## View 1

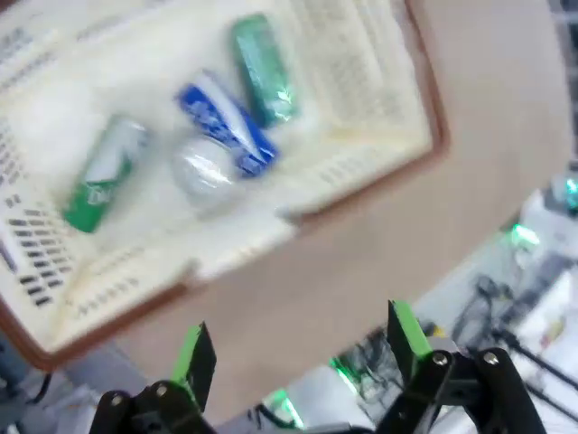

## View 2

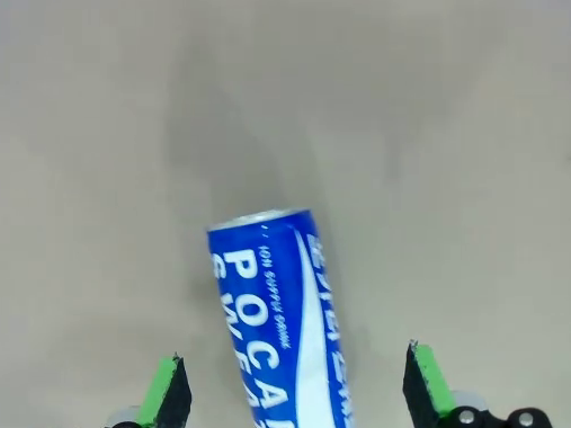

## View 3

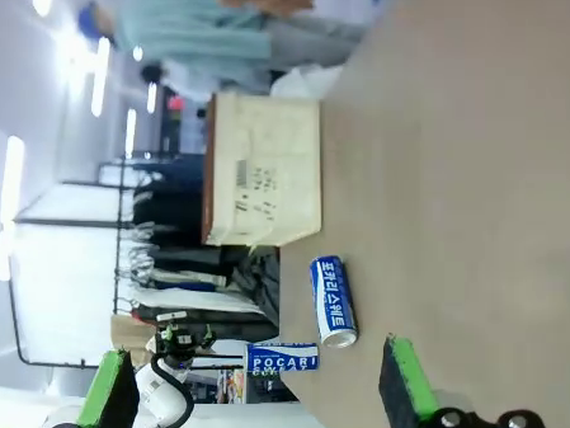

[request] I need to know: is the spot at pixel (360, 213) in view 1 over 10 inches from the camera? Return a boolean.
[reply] True
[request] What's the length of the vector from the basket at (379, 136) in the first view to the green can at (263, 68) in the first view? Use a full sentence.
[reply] A straight line from the basket at (379, 136) in the first view to the green can at (263, 68) in the first view would be 5.9 inches long.
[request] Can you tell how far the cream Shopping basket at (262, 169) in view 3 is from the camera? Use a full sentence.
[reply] The distance from the camera to the cream Shopping basket at (262, 169) in view 3 is 32.6 inches.
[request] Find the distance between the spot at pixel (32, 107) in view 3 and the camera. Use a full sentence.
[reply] The spot at pixel (32, 107) in view 3 sits 126.2 inches from the camera.
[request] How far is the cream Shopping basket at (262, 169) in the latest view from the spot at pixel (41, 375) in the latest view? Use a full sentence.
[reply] Going straight from the cream Shopping basket at (262, 169) in the latest view to the spot at pixel (41, 375) in the latest view covers 108.5 inches.
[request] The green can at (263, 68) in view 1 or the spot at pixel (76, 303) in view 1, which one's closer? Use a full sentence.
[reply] Of the spot at pixel (76, 303) in view 1 and the green can at (263, 68) in view 1, the lower depth value goes to the spot at pixel (76, 303) in view 1.
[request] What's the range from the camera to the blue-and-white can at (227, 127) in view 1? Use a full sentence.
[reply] From the lens, the blue-and-white can at (227, 127) in view 1 is about 13.2 inches away.
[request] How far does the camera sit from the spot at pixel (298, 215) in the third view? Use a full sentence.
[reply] The estimated depth of the spot at pixel (298, 215) in the third view from the camera is 33.1 inches.
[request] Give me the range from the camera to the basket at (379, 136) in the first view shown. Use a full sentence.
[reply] The z-distance from the camera to the basket at (379, 136) in the first view shown is 12.8 inches.
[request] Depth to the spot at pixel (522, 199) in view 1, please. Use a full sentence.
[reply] The distance between the camera and the spot at pixel (522, 199) in view 1 comes out to 25.2 inches.
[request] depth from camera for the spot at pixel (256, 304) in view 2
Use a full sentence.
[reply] Measured from the camera, the spot at pixel (256, 304) in view 2 is 6.6 inches away.
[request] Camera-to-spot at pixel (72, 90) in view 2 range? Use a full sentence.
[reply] The camera is separated from the spot at pixel (72, 90) in view 2 by 8.3 inches.
